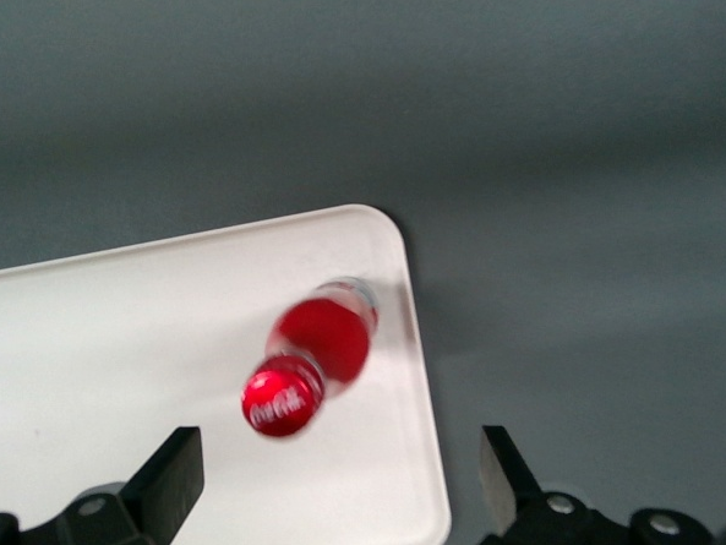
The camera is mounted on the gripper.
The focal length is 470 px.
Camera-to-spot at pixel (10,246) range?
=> About 35.0 cm.
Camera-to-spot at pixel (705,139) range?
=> About 31.9 cm.
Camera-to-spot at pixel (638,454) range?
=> About 34.0 cm.
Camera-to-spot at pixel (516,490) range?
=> About 10.4 cm.
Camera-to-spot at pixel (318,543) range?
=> About 35.5 cm.
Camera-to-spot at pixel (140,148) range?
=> About 34.0 cm.
